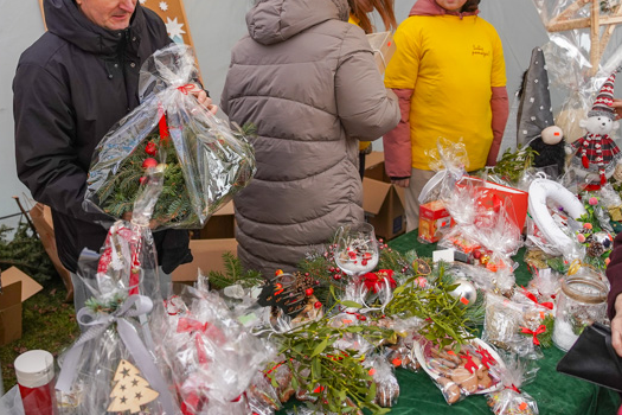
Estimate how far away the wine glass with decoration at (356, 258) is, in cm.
203.3
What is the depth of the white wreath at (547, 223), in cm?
243.0
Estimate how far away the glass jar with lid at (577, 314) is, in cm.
190.0
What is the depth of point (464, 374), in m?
1.717
